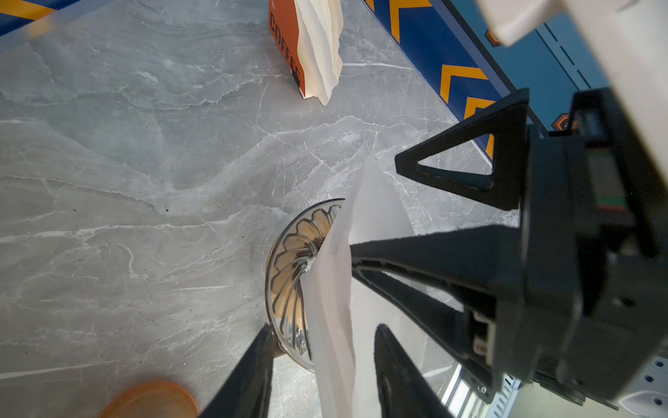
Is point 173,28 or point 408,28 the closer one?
point 173,28

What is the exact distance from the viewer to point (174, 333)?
0.274 metres

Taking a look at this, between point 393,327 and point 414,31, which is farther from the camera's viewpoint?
point 414,31

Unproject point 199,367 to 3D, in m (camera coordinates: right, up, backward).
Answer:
(-0.148, -0.180, -0.277)

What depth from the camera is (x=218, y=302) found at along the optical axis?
0.292m

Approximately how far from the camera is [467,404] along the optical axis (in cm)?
38.4

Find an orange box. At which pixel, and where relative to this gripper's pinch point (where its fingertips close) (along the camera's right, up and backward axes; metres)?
(286, 54), offset (-0.059, 0.265, -0.263)

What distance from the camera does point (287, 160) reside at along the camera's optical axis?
34.8 centimetres

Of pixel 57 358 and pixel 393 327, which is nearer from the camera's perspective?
pixel 393 327

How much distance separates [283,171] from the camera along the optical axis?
34.4cm

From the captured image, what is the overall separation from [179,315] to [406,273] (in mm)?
292

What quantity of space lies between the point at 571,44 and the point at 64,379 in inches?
29.70

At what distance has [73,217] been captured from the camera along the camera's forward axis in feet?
0.855

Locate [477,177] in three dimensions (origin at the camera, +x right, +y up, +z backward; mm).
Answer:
(106, 18, -163)

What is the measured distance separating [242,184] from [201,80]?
148 millimetres

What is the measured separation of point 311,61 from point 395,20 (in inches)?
11.96

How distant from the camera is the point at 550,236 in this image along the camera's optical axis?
0.208ft

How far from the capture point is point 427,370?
370 millimetres
